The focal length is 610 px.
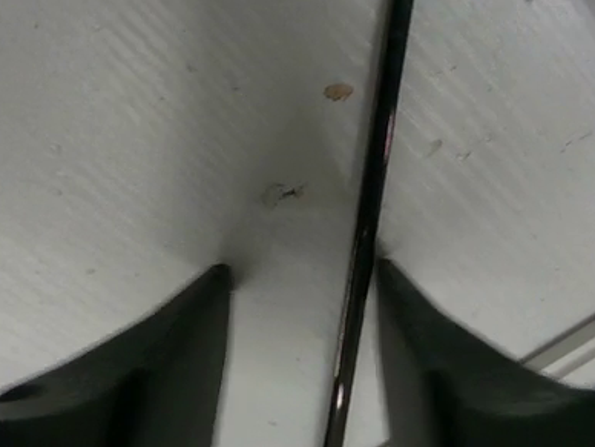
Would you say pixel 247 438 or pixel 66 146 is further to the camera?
pixel 247 438

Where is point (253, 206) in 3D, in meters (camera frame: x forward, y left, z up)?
(0.140, 0.010, 0.004)

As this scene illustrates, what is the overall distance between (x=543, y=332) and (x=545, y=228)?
0.04 m

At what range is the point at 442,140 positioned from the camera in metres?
0.13

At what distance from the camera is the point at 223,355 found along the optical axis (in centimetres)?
13.3

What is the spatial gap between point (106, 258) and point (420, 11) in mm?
94

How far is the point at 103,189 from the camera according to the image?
139mm

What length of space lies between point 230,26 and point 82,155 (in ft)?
0.15

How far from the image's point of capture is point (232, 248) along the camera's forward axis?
148 millimetres

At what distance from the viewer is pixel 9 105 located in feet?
0.42

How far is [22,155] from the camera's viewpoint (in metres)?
0.13

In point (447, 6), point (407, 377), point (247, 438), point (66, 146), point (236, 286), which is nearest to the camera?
point (407, 377)

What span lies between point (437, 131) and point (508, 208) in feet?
0.09

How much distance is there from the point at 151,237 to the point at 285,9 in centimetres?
6.4

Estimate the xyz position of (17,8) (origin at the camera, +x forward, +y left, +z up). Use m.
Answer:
(0.115, 0.053, 0.041)

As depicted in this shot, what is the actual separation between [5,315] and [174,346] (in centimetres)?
9.1

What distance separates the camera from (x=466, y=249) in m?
0.15

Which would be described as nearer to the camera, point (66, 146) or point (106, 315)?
point (66, 146)

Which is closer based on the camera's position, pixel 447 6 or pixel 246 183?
pixel 447 6

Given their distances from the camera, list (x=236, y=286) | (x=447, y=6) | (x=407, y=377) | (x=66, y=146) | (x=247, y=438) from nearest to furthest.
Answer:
1. (x=407, y=377)
2. (x=447, y=6)
3. (x=66, y=146)
4. (x=236, y=286)
5. (x=247, y=438)

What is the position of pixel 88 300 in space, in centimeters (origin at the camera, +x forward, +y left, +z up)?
(15.9, 5.4, -2.0)

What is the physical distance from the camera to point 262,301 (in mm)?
158

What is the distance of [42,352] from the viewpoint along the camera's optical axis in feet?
0.56
